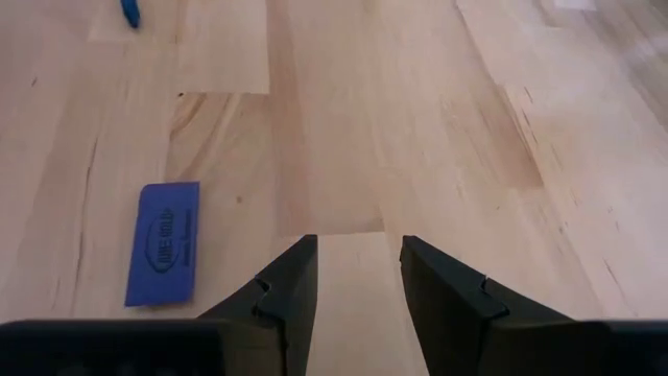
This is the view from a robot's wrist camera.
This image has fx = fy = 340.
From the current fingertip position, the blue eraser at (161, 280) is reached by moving 70 millimetres left, 15 millimetres down and 3 millimetres forward.
